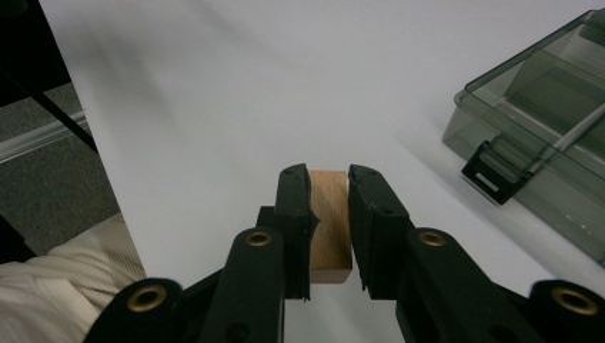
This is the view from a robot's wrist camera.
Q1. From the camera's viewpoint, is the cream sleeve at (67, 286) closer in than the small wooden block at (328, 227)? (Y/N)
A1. N

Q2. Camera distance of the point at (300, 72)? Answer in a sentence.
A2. The distance from the camera to the point at (300, 72) is 23.6 cm.

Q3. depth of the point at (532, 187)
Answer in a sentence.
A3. The point at (532, 187) is at a depth of 15.2 cm.

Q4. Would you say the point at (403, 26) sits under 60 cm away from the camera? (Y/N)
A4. Y

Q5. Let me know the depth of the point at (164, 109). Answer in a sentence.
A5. The depth of the point at (164, 109) is 21.7 cm.

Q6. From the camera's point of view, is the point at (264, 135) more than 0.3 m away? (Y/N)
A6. N

